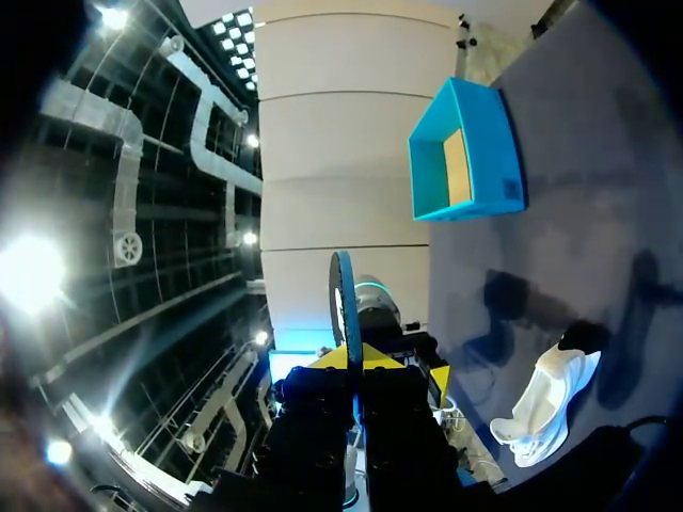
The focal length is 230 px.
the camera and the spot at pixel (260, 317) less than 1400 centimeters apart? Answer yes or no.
Yes.
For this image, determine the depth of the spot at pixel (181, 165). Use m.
3.002 meters.
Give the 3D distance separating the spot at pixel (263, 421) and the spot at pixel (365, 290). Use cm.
667.7 centimeters.
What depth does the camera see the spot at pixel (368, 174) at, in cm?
184.4 centimeters.
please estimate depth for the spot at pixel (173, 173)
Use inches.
111.4 inches.
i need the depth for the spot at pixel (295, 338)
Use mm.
2149 millimeters.
